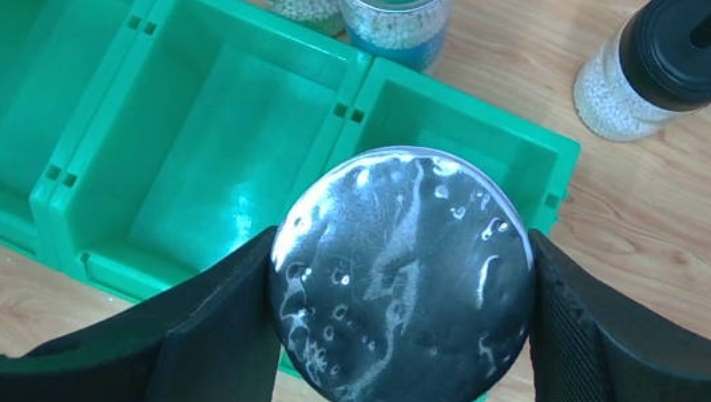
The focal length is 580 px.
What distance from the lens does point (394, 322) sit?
0.391 ft

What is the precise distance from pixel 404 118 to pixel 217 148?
5.04 inches

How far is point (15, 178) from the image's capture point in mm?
397

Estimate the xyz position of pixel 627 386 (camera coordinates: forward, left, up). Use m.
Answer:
(0.064, -0.031, -0.021)

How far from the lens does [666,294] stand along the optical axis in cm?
35.6

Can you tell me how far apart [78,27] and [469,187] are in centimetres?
37.0

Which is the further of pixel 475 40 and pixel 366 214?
pixel 475 40

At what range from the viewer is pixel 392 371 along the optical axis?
4.71 inches

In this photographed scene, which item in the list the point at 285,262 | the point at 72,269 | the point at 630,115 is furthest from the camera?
the point at 72,269

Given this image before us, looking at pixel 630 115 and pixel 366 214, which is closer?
pixel 366 214

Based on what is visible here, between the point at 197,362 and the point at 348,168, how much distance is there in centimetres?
4.8

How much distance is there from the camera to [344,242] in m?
0.12

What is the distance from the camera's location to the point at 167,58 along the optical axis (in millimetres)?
335

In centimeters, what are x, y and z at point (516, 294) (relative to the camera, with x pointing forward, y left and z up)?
(11.6, -3.3, -1.9)

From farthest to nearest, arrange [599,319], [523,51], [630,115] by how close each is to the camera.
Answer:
1. [523,51]
2. [630,115]
3. [599,319]

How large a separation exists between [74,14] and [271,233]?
0.34m

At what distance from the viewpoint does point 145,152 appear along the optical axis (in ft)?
1.18

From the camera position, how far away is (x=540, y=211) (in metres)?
0.29

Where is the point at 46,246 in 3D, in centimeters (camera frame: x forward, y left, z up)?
(34.1, 16.9, -2.4)

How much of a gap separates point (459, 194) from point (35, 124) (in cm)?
36.5

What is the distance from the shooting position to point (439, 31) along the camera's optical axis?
29.3 cm

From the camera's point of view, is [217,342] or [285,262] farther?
[285,262]

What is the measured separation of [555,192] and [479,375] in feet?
0.64
